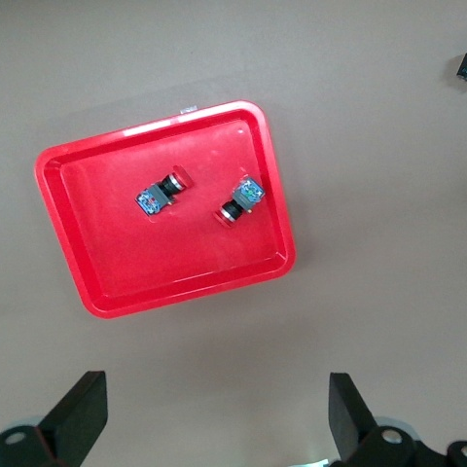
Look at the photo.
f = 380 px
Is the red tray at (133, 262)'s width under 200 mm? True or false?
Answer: false
